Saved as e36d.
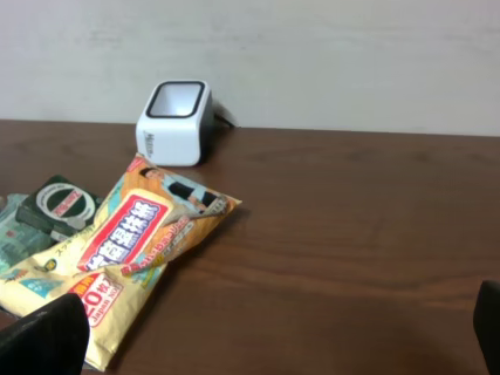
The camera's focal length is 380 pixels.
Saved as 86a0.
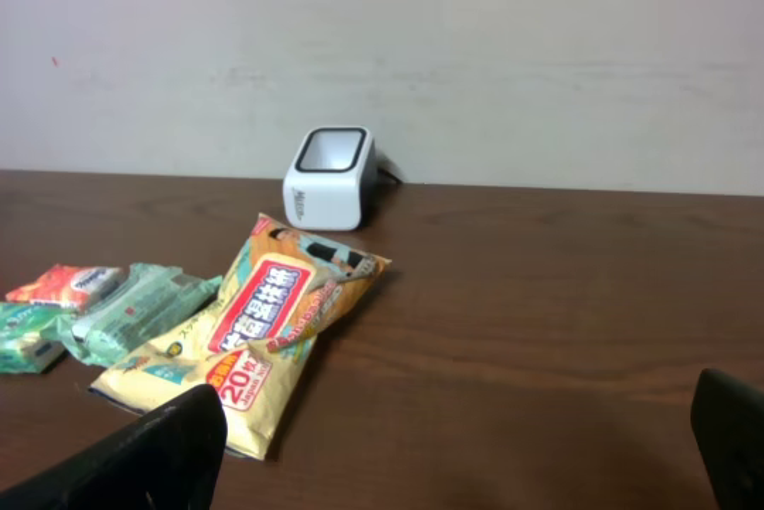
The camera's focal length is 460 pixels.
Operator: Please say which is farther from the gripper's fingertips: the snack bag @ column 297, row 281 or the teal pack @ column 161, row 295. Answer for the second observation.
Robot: teal pack
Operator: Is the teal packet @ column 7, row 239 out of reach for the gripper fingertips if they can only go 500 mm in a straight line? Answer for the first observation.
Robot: No
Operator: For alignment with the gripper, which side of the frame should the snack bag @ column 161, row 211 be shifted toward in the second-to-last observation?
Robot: right
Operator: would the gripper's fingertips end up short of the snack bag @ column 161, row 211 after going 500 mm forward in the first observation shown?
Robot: No
